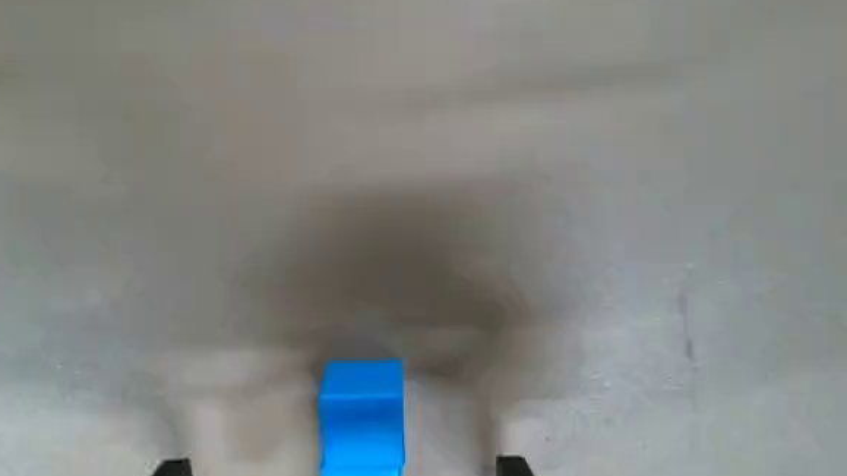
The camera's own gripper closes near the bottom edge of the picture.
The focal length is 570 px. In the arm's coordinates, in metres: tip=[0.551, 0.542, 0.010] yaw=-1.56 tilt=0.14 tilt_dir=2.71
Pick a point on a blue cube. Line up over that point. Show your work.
Blue cube: pixel (363, 418)
Where the gripper would land: (349, 464)
Gap right in the image ≈ 0.006 m
Gap up in the image ≈ 0.026 m
Image right, in the arm's axes = (cos(yaw), sin(yaw)) = (cos(-1.56), sin(-1.56)) = (0.011, -1.000)
Image up, in the arm's axes = (-sin(yaw), cos(yaw)) = (1.000, 0.011)
Move = gap right * image right + gap up * image up = 0.006 * (0.011, -1.000) + 0.026 * (1.000, 0.011) = (0.026, -0.006) m
New position = tip + move = (0.551, 0.542) + (0.026, -0.006) = (0.577, 0.536) m
Distance to move = sqrt(0.026^2 + (-0.006)^2) = 0.027 m
Already lined up (within 0.02 m)? 0.027 >= 0.02, so no
